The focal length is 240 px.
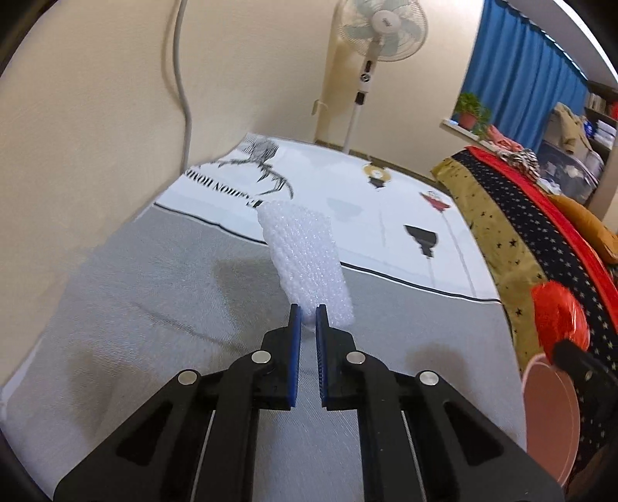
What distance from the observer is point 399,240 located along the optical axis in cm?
30.4

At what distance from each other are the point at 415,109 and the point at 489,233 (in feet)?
3.254

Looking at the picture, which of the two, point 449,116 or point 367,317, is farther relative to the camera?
point 449,116

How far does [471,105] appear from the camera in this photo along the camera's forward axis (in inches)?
44.67

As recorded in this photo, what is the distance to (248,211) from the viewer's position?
0.280m

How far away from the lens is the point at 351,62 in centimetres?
103.9

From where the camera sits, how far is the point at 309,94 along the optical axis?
2.852 ft

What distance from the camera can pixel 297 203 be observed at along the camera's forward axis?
31.9cm

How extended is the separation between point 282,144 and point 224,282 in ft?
1.206

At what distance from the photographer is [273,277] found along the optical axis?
8.50 inches

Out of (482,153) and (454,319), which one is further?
(482,153)

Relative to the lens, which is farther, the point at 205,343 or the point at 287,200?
the point at 287,200

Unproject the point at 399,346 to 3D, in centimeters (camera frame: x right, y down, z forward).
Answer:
(8.0, 8.2, 18.6)

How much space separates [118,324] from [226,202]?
7.55 inches

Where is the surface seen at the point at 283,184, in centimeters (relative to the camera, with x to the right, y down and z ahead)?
(-3.9, -10.3, 34.8)

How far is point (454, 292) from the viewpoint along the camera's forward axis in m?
0.249

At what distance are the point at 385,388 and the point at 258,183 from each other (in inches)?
12.82
